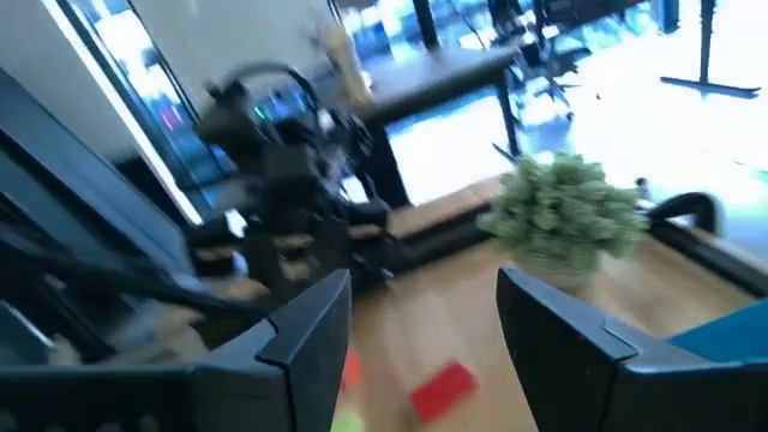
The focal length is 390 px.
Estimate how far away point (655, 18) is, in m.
2.829
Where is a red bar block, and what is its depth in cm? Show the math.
Position in the image: (451, 384)
Edge pixels: (432, 379), (453, 405)
Size in pixels = sqrt((453 - 432)^2 + (405 - 379)^2) = 33 px
Actual size: about 2.9 cm
Depth = focal length * actual size / size in pixels = 390 * 2.9 / 33 = 34.3 cm
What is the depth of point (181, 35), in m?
2.490
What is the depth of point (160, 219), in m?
3.010
